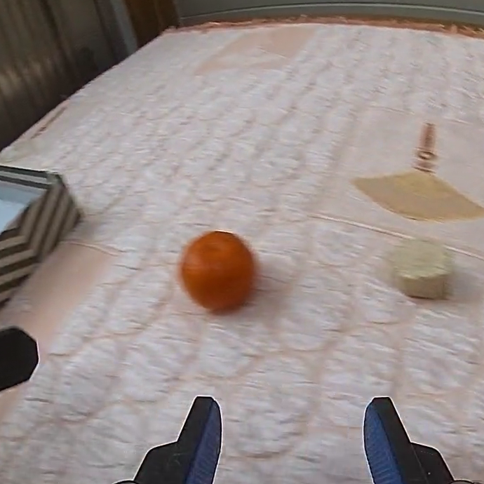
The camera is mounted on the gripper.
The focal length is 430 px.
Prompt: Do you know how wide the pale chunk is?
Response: 2.6 centimetres

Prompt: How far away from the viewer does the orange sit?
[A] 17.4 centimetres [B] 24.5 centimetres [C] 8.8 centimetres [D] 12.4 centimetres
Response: [A] 17.4 centimetres

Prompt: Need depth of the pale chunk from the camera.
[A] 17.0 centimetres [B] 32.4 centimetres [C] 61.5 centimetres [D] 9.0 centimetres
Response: [A] 17.0 centimetres

